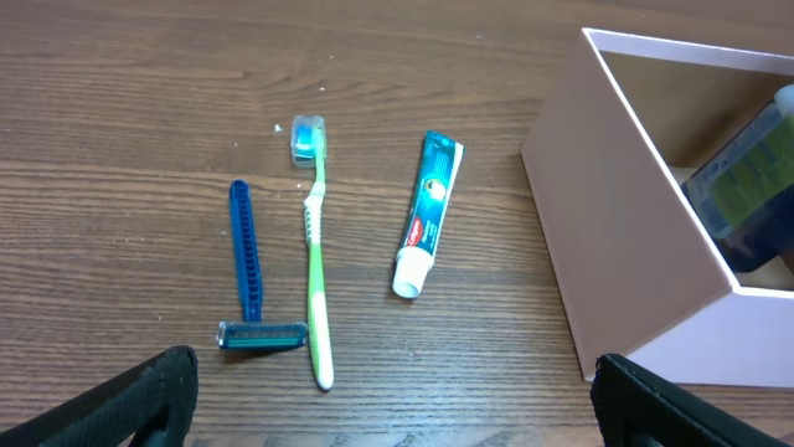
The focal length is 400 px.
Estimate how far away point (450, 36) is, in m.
0.430
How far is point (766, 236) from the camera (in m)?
0.251
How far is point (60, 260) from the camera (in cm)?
21.6
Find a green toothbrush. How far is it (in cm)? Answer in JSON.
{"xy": [307, 124], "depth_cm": 28.8}
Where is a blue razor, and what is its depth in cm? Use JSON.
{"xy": [252, 335], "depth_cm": 18.7}
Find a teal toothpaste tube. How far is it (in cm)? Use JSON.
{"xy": [442, 154], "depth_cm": 29.3}
